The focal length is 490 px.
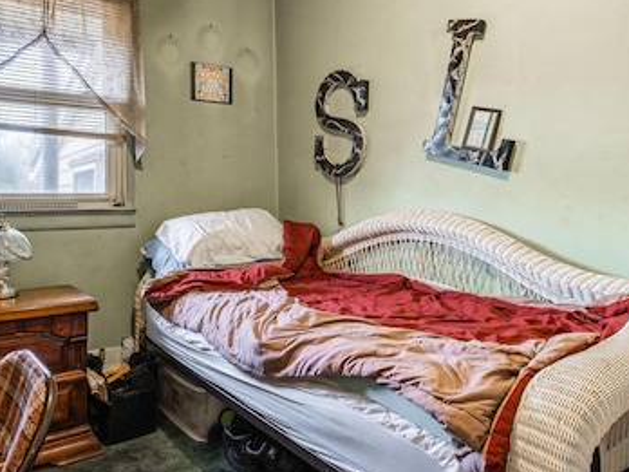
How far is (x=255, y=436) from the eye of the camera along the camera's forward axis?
2142 millimetres

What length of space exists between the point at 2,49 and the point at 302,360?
2.26 m

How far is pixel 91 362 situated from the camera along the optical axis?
262 cm

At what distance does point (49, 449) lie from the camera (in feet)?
7.04

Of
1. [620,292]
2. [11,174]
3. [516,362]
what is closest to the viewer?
[516,362]

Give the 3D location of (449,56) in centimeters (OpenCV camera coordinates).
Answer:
(67, -92, 254)

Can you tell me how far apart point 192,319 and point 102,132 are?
1364mm

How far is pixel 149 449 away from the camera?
7.68 feet

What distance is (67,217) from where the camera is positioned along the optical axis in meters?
2.65

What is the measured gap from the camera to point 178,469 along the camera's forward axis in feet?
7.16

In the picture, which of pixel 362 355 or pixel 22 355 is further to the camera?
pixel 362 355

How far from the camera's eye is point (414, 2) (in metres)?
2.68

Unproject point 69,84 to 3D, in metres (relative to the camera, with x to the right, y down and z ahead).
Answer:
(-1.41, -0.87, 2.60)

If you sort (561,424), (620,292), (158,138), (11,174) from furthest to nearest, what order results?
1. (158,138)
2. (11,174)
3. (620,292)
4. (561,424)

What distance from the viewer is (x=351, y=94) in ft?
9.99

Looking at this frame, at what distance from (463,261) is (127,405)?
1786mm

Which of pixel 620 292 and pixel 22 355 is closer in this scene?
pixel 22 355

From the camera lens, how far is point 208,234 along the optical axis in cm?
269

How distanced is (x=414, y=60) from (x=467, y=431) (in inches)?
83.0

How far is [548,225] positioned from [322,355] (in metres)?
1.30

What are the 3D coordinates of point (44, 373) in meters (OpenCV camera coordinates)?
(-0.61, 0.31, 1.05)

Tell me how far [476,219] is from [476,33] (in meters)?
0.90
